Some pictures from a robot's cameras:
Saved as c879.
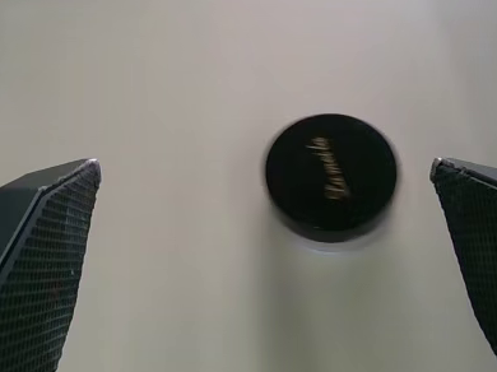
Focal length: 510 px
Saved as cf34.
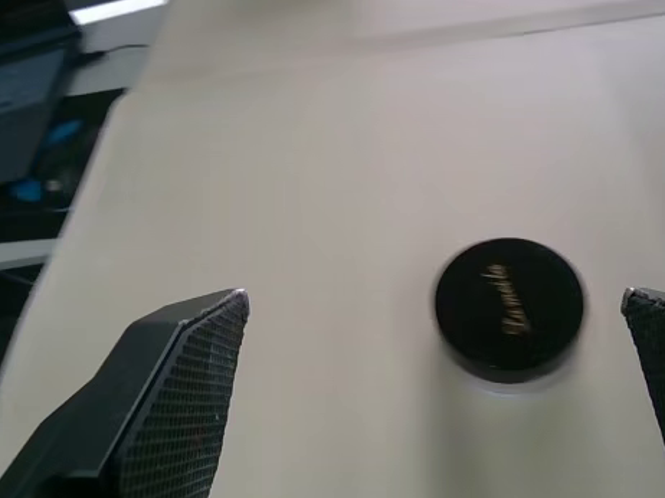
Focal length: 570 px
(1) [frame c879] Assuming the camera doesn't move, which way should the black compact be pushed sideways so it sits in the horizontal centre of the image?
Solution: left
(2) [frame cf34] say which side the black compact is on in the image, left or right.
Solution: right
